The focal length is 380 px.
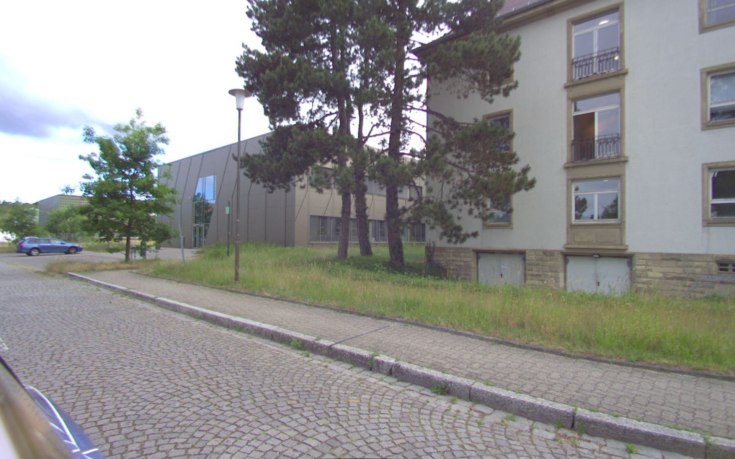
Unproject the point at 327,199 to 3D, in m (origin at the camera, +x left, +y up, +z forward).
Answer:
(2.90, 2.38, 32.25)

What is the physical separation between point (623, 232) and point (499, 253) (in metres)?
5.32

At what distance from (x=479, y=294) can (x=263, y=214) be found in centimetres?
2572

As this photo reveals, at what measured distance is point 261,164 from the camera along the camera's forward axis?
14760 mm

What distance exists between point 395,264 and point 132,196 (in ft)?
43.0

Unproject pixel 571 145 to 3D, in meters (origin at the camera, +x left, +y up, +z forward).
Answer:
(-9.20, 3.54, 16.77)

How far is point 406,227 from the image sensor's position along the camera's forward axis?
43.9ft

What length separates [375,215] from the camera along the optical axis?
121 ft

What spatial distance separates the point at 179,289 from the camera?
10.7 metres

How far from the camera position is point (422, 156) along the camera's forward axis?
14223 mm

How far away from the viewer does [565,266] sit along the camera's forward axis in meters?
17.1

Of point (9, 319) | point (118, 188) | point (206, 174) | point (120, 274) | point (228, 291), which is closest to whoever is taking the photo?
point (9, 319)

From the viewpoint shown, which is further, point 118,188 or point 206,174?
point 206,174

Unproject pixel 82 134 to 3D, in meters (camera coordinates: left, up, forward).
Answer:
(13.37, 4.35, 18.31)

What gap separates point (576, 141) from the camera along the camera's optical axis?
748 inches

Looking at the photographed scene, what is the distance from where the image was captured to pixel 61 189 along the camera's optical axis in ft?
56.9

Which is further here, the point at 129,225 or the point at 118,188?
the point at 129,225

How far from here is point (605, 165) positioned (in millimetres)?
15887

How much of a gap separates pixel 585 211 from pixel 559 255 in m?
4.66

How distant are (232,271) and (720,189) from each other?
765 inches

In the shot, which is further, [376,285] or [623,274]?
[623,274]

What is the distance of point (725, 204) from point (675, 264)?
13.6 ft

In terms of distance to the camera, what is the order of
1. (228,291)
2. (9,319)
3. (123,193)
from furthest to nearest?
(123,193) → (228,291) → (9,319)
